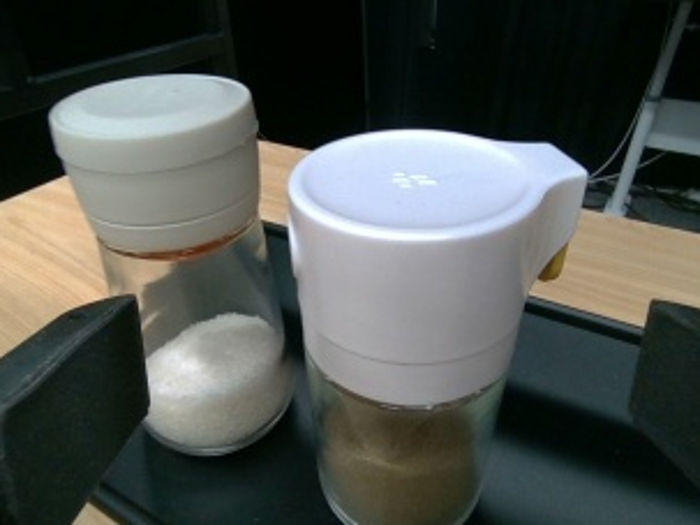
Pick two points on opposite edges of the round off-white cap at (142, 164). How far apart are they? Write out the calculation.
True size: about 5.0 cm
Edge pixels: (71, 175), (254, 149)
Size in the image = sqrt((254 - 71)^2 + (175 - 149)^2) = 185 px
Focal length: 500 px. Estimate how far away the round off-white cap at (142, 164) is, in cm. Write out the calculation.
Depth = focal length * true size / size in the image = 500 * 5.0 / 185 = 13.5 cm
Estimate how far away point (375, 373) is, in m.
0.119
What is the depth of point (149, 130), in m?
0.128
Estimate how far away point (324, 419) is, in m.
0.149
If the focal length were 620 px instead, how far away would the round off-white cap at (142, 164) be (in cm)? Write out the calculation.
Depth = focal length * true size / size in the image = 620 * 5.0 / 185 = 16.8 cm
